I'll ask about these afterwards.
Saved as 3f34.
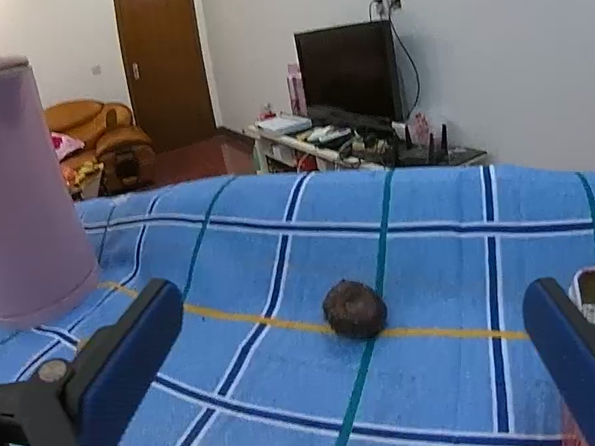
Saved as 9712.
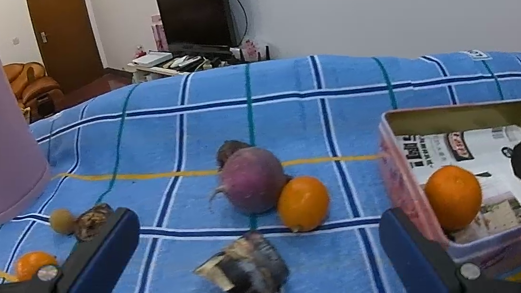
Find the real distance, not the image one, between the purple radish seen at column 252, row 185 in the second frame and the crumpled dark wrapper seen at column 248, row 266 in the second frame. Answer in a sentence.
A string stretched from the purple radish seen at column 252, row 185 in the second frame to the crumpled dark wrapper seen at column 248, row 266 in the second frame would measure 6.9 cm.
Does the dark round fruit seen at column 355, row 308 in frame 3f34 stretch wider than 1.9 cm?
Yes.
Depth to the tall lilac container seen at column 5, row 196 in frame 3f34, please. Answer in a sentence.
In camera coordinates, the tall lilac container seen at column 5, row 196 in frame 3f34 has a depth of 24.8 cm.
